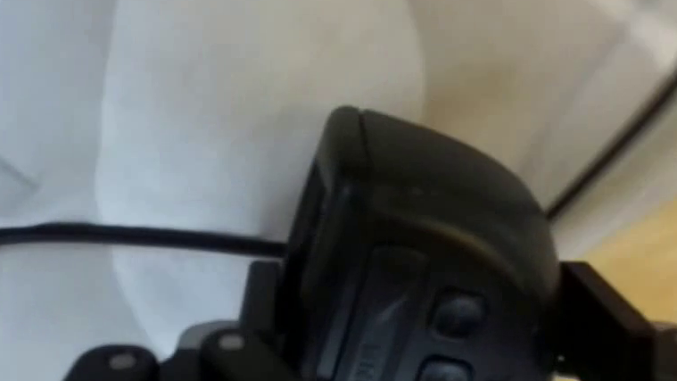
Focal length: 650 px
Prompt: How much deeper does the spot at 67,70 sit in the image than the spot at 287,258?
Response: 2.5 centimeters

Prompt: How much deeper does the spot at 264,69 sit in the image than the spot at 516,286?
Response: 4.4 centimeters

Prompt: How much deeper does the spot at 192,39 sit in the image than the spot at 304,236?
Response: 3.0 centimeters

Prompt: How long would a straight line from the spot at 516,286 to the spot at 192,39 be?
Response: 10.1 centimeters

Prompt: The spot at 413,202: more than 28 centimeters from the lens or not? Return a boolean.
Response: False

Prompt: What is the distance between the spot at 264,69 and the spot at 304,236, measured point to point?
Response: 5.4 centimeters

